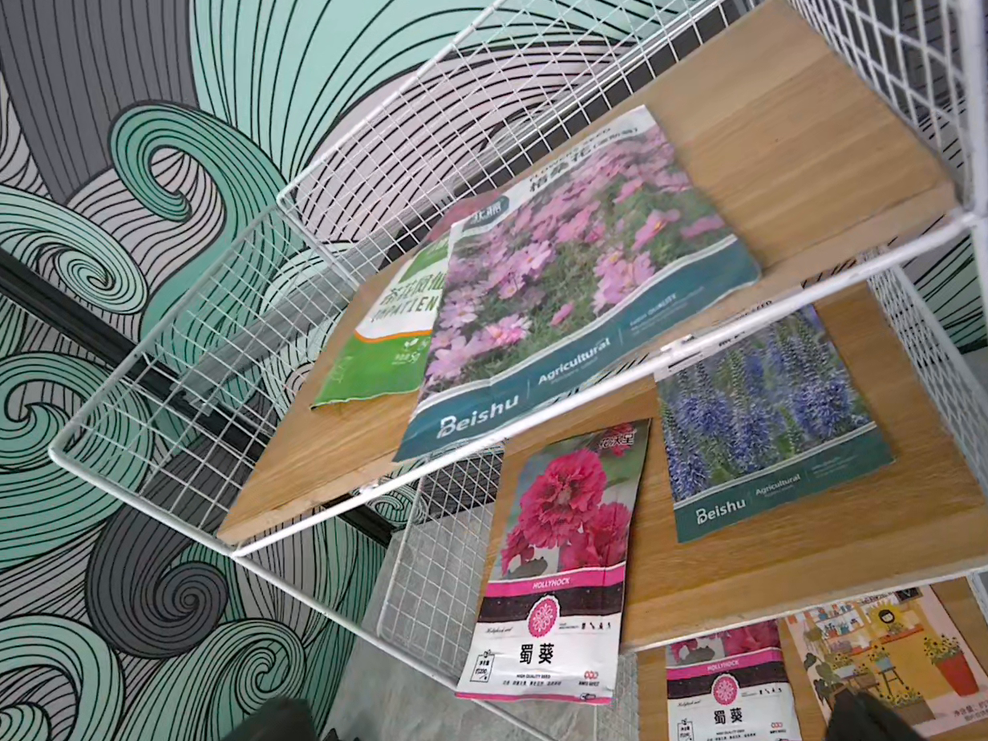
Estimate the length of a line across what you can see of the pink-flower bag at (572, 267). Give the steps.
Physical size ≈ 12.5 cm
Edge pixels: (403, 371), (700, 190)
Apparent size = √((700 - 403)² + (371 - 190)²) = 348 px
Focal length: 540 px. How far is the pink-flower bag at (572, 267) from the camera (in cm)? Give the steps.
Depth = focal length × physical size / apparent size = 540 × 12.5 / 348 = 19.4 cm
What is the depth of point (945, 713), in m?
0.382
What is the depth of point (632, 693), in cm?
51.9
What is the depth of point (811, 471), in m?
0.266
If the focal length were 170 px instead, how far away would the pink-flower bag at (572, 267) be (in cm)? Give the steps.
Depth = focal length × physical size / apparent size = 170 × 12.5 / 348 = 6.1 cm
